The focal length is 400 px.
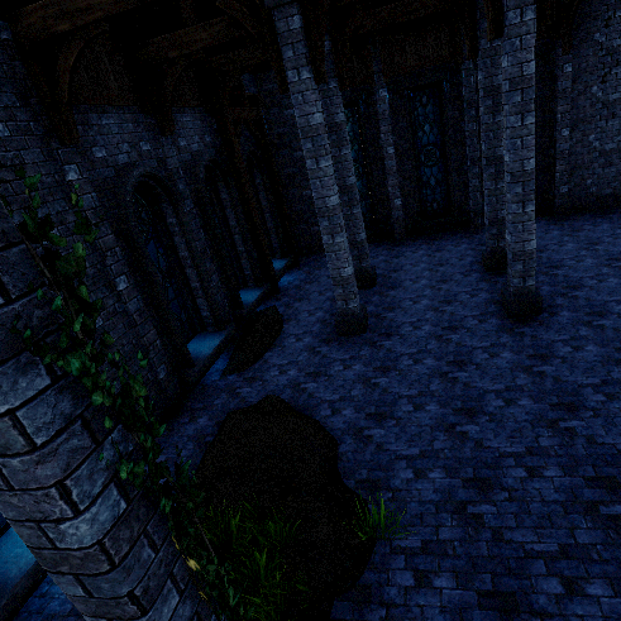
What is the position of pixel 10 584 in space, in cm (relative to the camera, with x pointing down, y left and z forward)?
(327, 355, 494)

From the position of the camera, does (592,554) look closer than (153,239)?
Yes

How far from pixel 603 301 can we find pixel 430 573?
7466mm

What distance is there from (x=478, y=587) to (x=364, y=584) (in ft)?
4.02

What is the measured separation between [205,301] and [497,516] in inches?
307

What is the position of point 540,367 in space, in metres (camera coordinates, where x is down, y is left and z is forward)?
(1.04, -4.23, 7.17)

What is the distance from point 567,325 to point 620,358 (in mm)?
1434

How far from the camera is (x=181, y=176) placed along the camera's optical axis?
389 inches

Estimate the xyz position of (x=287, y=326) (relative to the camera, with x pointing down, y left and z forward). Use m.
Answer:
(0.47, 0.61, 11.40)

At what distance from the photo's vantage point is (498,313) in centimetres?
933

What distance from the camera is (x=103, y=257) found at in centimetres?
732

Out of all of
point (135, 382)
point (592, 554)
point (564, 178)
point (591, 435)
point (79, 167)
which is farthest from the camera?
point (564, 178)

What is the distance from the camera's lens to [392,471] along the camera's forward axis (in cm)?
584

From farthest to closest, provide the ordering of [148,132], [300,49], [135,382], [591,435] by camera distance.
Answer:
[148,132]
[300,49]
[591,435]
[135,382]

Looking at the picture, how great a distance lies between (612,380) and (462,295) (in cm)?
461

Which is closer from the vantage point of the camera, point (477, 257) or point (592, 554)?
point (592, 554)

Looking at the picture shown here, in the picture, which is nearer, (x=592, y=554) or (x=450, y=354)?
(x=592, y=554)

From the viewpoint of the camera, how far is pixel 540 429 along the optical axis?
5.86m

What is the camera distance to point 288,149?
16.2 meters

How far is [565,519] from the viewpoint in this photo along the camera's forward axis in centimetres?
455

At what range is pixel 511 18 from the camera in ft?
22.5

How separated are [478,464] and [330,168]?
6331 mm

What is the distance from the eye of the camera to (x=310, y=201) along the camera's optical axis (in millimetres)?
16888
